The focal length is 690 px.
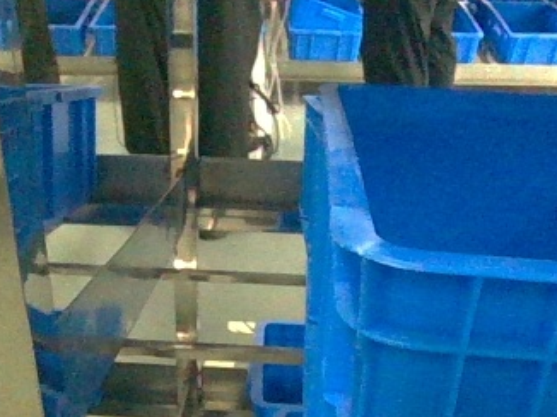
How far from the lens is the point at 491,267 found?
0.673 ft

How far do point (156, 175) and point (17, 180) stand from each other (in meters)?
0.784

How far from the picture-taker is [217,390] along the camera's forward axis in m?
1.275

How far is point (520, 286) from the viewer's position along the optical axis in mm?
212

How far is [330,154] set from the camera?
0.346 meters

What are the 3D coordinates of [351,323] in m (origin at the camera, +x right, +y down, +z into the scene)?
(0.024, 0.039, 0.229)

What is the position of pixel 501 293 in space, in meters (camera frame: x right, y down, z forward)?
(0.067, 0.026, 0.213)

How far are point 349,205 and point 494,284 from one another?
0.065 m

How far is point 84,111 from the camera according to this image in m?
0.986

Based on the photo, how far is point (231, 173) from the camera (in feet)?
3.622

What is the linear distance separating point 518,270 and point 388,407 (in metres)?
0.065

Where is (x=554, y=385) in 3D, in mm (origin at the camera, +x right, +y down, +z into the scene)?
(88, 57, 222)

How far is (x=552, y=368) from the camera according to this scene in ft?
0.723

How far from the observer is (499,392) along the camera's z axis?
224 millimetres

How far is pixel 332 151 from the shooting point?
1.144ft
